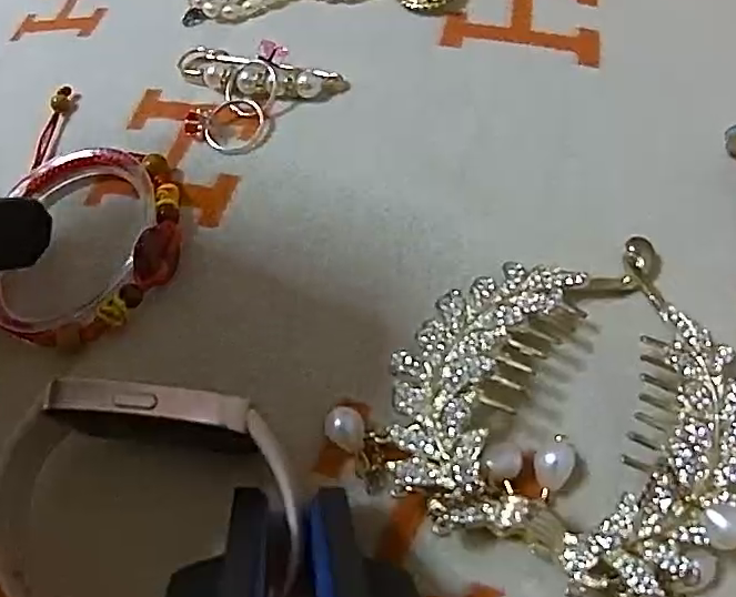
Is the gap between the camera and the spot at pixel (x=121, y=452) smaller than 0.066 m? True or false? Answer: False.
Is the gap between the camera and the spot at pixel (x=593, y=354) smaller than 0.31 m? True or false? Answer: True.
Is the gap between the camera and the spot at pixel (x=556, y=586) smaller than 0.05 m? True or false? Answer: False.
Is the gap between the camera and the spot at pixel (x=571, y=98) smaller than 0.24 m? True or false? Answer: True.
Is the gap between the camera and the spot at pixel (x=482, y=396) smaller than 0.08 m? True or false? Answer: False.
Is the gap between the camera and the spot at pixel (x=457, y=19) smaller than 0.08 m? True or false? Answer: False.
